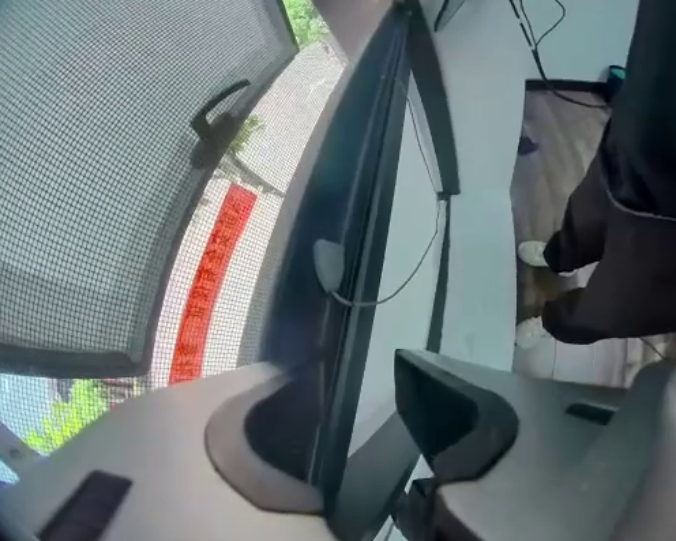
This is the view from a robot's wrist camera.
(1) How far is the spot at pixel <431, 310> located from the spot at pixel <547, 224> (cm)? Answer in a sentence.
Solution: The actual distance between the spot at pixel <431, 310> and the spot at pixel <547, 224> is close to 72.4 centimeters.
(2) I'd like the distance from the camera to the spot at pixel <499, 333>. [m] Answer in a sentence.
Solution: Seen from the camera, the spot at pixel <499, 333> lies at a depth of 0.676 meters.
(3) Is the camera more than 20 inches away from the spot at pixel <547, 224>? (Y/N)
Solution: Y
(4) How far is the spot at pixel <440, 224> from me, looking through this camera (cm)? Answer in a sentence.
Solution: Relative to the camera, the spot at pixel <440, 224> sits at a depth of 88.6 centimeters.
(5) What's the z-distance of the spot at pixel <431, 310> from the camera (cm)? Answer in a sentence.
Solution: Relative to the camera, the spot at pixel <431, 310> sits at a depth of 81.2 centimeters.
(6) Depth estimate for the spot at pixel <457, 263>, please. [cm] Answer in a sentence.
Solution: In this image, the depth of the spot at pixel <457, 263> is roughly 83.8 centimeters.
